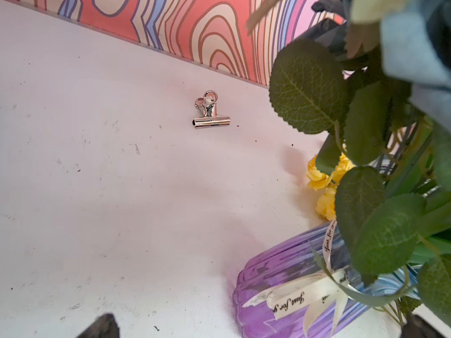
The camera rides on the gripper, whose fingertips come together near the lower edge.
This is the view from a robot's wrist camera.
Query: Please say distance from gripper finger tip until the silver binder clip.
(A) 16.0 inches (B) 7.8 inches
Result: A
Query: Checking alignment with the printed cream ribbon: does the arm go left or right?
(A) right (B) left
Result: A
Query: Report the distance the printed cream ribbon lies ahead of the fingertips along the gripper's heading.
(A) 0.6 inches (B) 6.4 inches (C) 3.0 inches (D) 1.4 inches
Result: C
